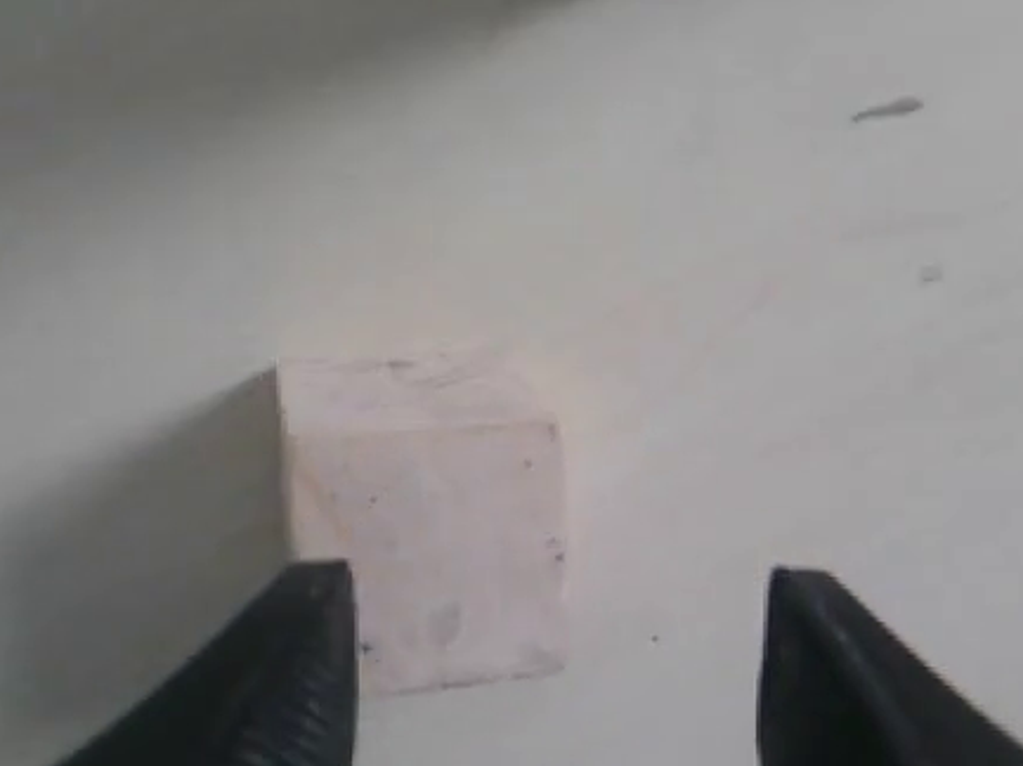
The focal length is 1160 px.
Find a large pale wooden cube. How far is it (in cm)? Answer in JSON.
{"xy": [426, 466], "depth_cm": 16.0}
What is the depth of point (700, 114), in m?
0.198
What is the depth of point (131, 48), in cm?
17.3
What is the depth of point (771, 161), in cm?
20.4
